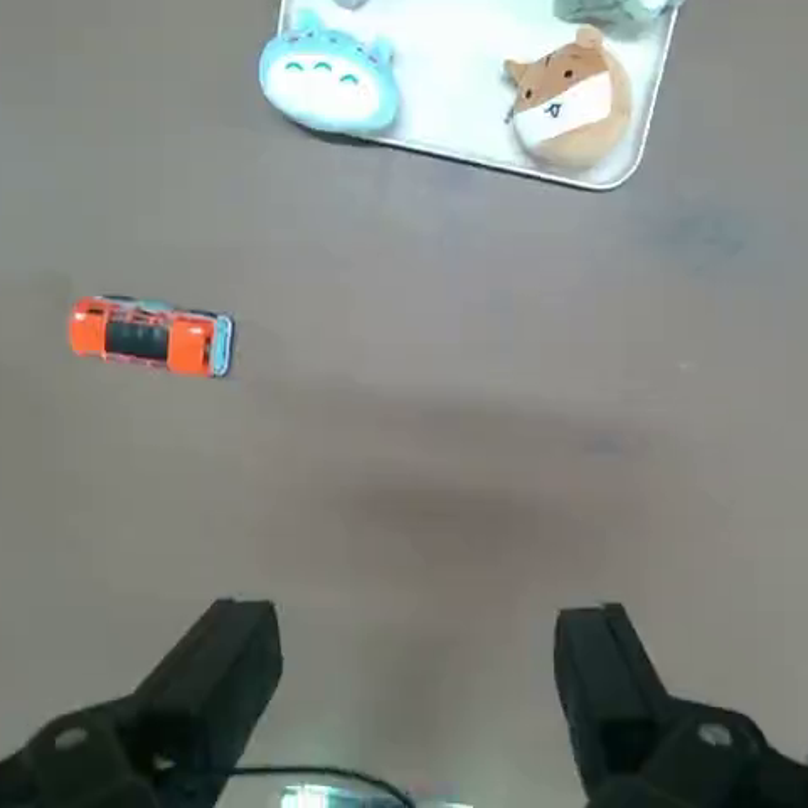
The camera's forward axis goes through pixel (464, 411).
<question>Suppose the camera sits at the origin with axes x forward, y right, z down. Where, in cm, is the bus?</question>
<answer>50.9, -24.7, -6.0</answer>
